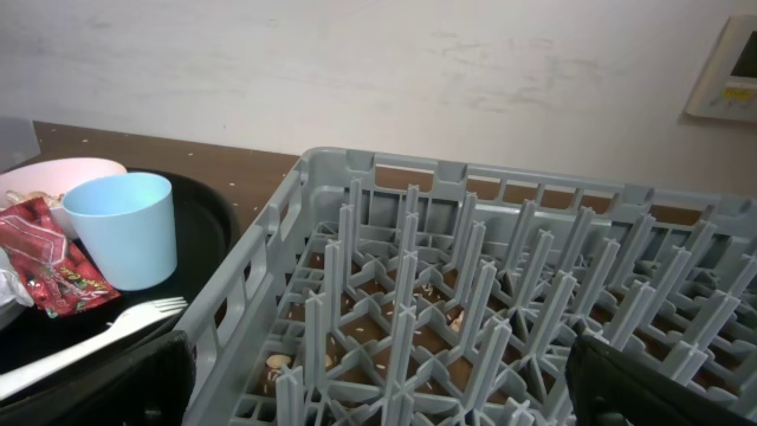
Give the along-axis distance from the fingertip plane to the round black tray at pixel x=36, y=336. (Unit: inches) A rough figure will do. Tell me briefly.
Looks like 6 inches.
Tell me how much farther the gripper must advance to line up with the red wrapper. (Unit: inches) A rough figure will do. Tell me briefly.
It's 7 inches.
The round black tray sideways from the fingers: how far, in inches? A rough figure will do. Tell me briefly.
10 inches to the left, roughly.
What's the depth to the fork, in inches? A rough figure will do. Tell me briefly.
The fork sits about 12 inches away.
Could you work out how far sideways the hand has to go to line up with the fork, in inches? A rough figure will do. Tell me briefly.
It's 7 inches to the left.
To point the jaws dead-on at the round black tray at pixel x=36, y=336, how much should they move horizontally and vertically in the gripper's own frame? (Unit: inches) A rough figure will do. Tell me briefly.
Go 10 inches to the left and 5 inches down.
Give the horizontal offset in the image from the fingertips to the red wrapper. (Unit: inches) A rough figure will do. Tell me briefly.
Should be 10 inches to the left.
